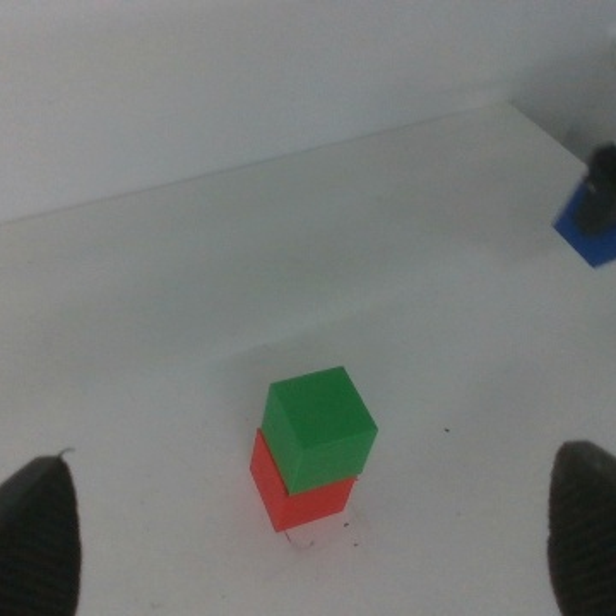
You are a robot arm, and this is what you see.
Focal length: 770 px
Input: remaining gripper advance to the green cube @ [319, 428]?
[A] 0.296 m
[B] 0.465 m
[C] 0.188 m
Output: [A]
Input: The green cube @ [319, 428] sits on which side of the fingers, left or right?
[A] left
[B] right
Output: [B]
